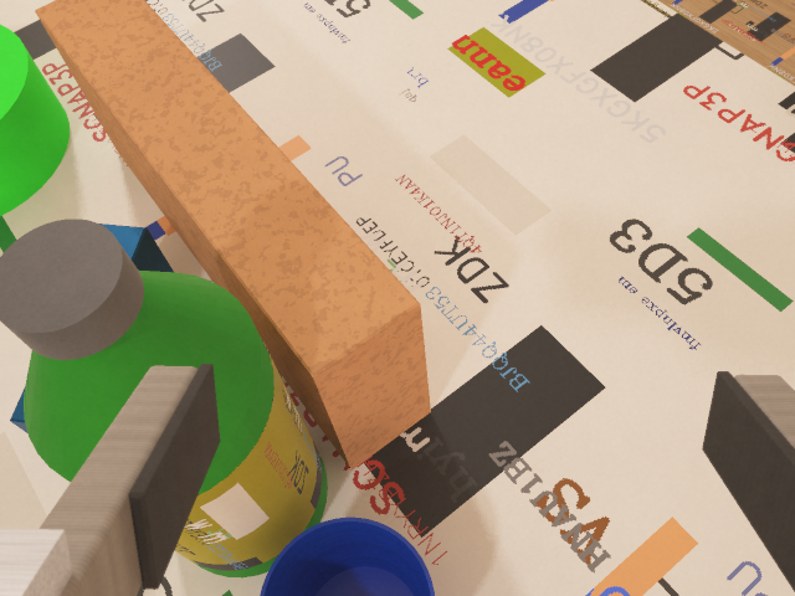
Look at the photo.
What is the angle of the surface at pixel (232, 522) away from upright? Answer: about 0 deg
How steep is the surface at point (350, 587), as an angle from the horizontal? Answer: about 0 deg
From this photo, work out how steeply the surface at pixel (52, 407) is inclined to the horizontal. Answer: about 59 deg
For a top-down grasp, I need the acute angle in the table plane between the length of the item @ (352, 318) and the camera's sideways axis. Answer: about 53 deg
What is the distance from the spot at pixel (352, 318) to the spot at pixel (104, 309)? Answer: about 0.09 metres
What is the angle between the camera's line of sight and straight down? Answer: about 31 deg
